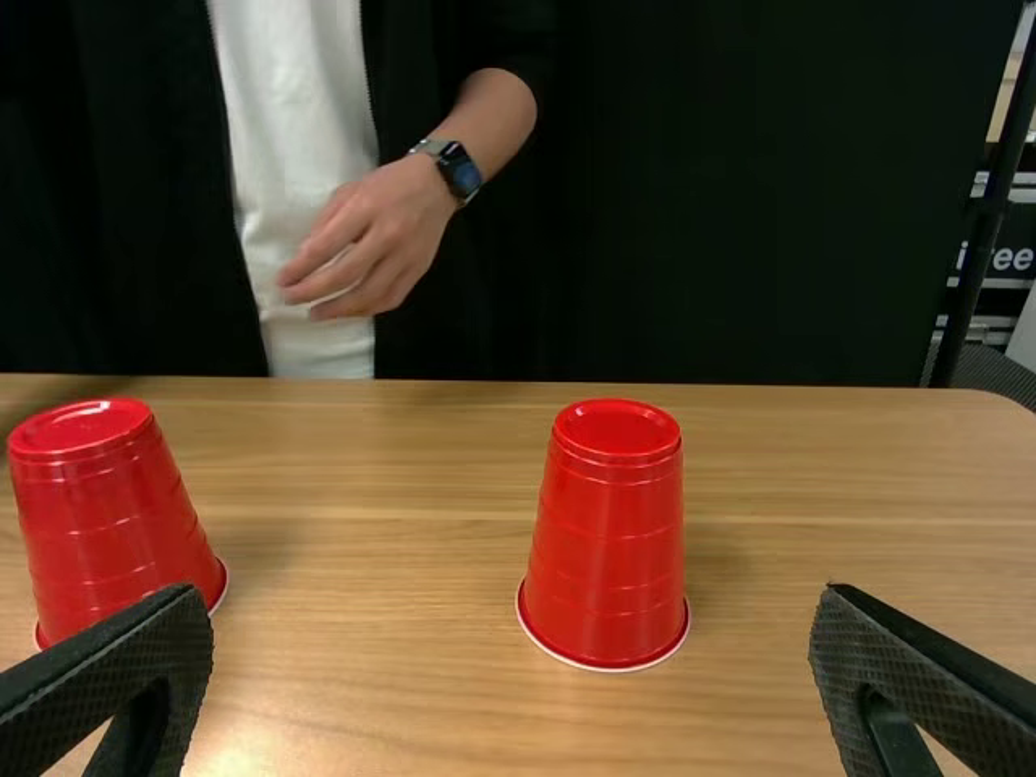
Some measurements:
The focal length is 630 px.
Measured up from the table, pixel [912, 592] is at 0.0 cm.
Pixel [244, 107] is 26.0 cm above the table.
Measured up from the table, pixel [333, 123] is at 24.5 cm.
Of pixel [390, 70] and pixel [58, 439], pixel [390, 70] is higher.
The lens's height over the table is 25.5 cm.
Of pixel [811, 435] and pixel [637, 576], pixel [637, 576] is higher.
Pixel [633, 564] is 5.8 cm above the table.
